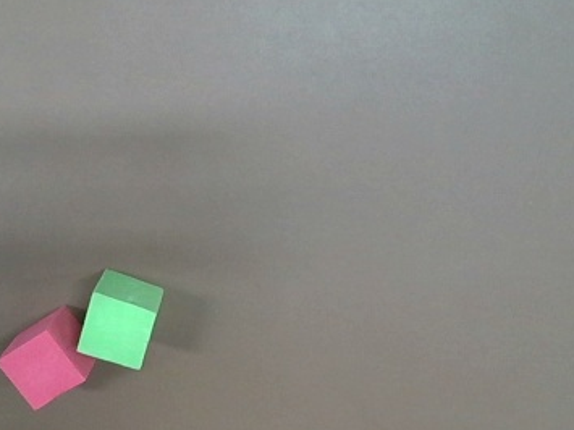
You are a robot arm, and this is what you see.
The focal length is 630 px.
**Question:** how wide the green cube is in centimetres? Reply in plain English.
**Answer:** For the green cube, the width is 5.9 cm.

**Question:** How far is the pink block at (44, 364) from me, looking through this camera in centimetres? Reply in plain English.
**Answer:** Measured from the camera, the pink block at (44, 364) is 56.1 cm away.

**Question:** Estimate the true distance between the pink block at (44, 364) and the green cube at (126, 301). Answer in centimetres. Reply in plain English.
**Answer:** As the crow flies, the pink block at (44, 364) to the green cube at (126, 301) is 9.7 cm.

